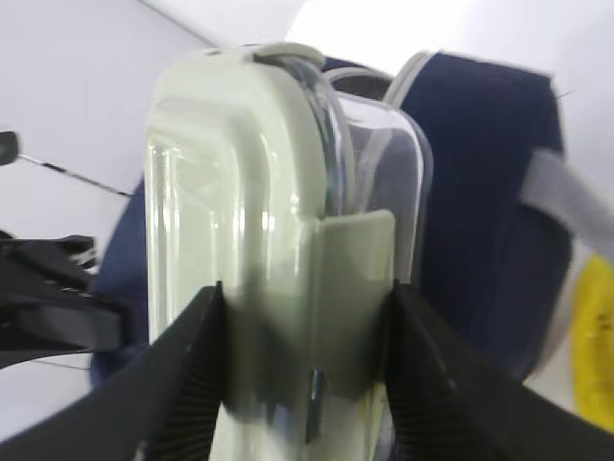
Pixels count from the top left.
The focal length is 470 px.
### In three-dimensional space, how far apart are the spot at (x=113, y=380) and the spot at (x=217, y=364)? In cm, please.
3 centimetres

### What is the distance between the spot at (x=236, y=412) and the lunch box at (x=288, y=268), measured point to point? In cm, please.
4 centimetres

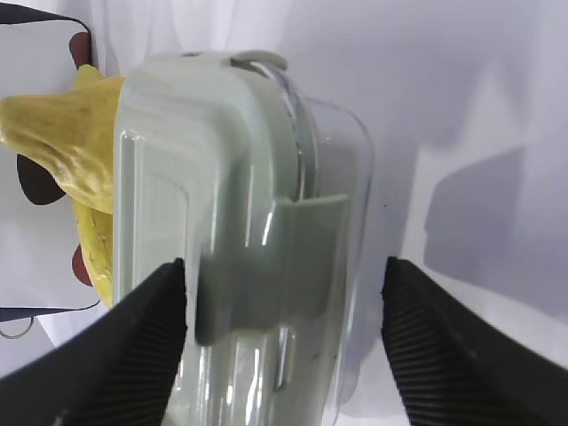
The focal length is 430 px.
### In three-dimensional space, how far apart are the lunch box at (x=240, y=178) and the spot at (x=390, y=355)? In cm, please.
6 centimetres

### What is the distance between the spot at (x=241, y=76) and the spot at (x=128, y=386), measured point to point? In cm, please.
7 centimetres

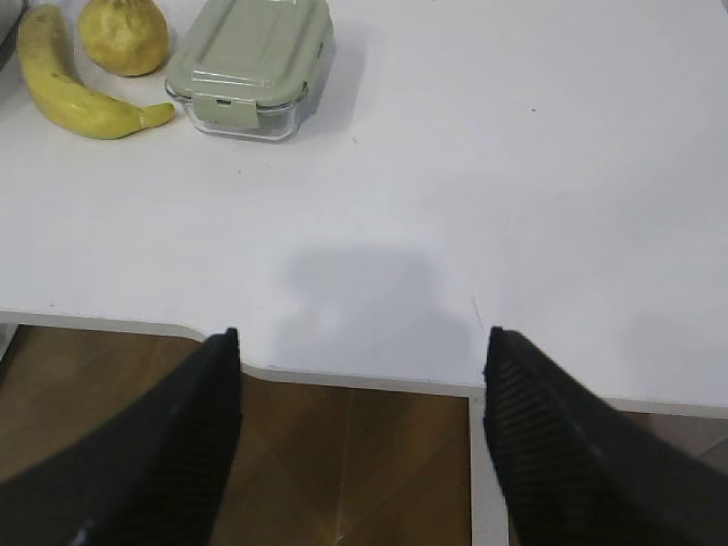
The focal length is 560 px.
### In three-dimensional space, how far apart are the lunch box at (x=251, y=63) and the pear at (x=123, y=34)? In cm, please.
12 centimetres

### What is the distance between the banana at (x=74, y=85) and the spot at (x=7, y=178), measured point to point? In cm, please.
8 centimetres

